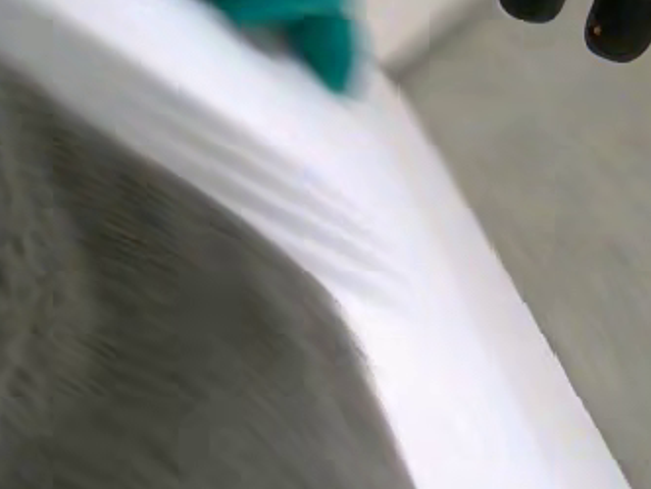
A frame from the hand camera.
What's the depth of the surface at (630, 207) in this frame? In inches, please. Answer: 27.9 in
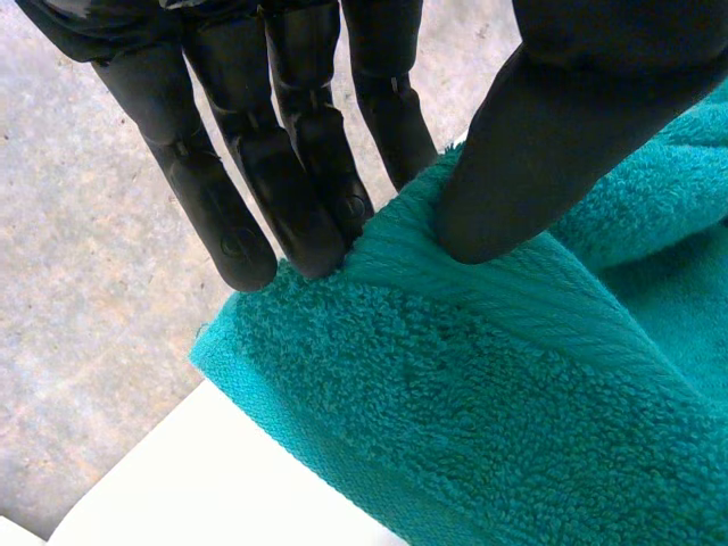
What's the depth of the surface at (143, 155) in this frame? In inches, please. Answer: 22.4 in
